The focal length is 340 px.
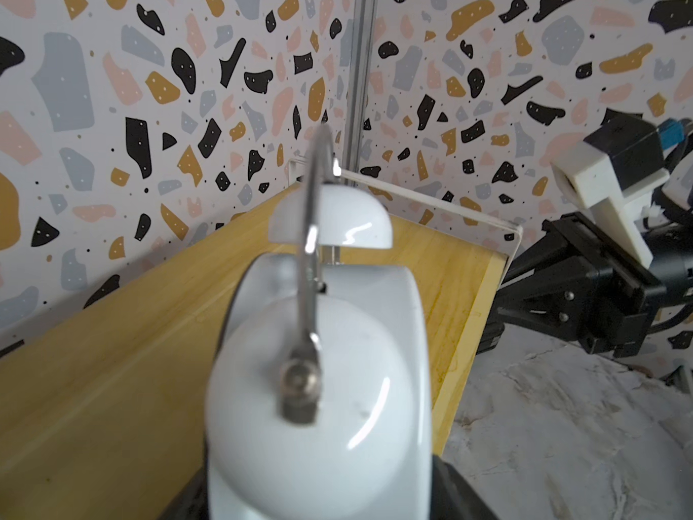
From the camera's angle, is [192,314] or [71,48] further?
[71,48]

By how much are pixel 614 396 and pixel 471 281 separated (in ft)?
1.805

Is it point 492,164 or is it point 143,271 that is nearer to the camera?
point 143,271

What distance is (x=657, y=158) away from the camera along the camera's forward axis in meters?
0.212

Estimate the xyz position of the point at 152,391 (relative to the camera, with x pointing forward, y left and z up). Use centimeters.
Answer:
(14.4, 8.7, -5.5)

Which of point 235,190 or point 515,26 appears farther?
point 515,26

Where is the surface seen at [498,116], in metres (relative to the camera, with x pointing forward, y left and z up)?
(0.633, -0.263, 0.231)

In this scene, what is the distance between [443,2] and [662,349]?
2.307ft

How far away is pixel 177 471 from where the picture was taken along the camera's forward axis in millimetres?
120

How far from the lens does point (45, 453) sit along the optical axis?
119 mm

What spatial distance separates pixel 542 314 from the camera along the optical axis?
0.941 ft

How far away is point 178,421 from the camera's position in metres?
0.135

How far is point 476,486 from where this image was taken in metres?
0.447

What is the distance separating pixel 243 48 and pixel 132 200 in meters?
0.223

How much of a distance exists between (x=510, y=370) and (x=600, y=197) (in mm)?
464

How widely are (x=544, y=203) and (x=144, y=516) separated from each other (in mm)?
725

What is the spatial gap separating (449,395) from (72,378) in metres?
0.176

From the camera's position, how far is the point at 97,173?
0.327m

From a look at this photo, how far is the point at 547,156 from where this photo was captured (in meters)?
0.627

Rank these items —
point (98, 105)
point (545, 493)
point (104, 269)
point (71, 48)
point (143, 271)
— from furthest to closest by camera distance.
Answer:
point (545, 493), point (143, 271), point (104, 269), point (98, 105), point (71, 48)

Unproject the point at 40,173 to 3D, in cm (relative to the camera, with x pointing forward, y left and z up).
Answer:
(28.5, 26.5, 6.9)

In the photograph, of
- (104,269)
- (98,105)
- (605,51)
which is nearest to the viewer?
(98,105)

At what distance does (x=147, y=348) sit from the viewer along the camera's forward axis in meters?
0.161
